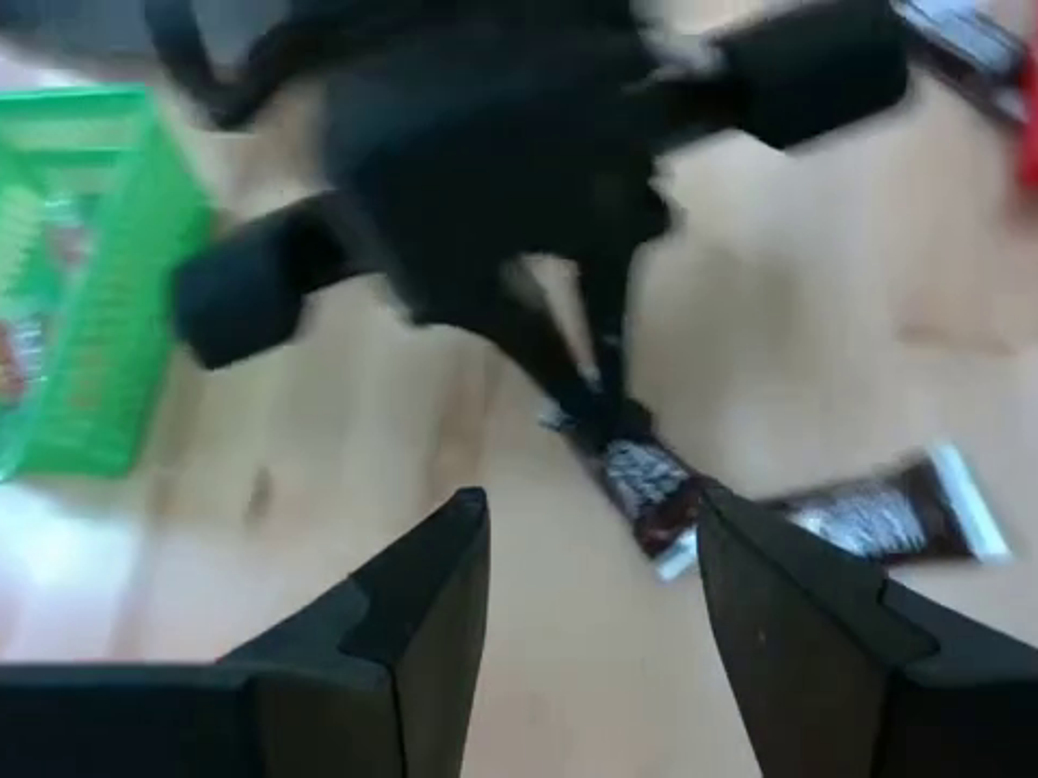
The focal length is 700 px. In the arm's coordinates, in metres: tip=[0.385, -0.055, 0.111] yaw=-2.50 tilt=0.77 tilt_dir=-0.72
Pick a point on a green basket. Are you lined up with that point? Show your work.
Green basket: pixel (22, 154)
Where the gripper would land if lowered vertically: (641, 602)
Gap right in the picture ≈ -0.247 m
Gap up in the picture ≈ 0.186 m
Picture right, in the arm's axes = (cos(yaw), sin(yaw)) = (cos(-2.50), sin(-2.50)) = (-0.801, -0.598)
Picture up, in the arm's axes = (-sin(yaw), cos(yaw)) = (0.598, -0.801)
Move = gap right × picture right + gap up × picture up = -0.247 × (-0.801, -0.598) + 0.186 × (0.598, -0.801) = (0.309, -0.001) m
Goal = tip + move = (0.385, -0.055) + (0.309, -0.001) = (0.694, -0.056) m
Length of the move = √(0.309² + (-0.001)²) = 0.309 m
Lined up (within 0.02 m)? 0.309 ≥ 0.02, so no
